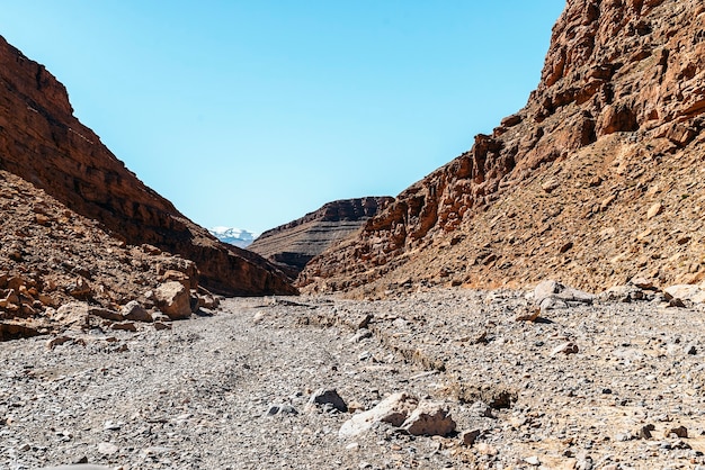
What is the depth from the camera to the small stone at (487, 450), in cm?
682.8
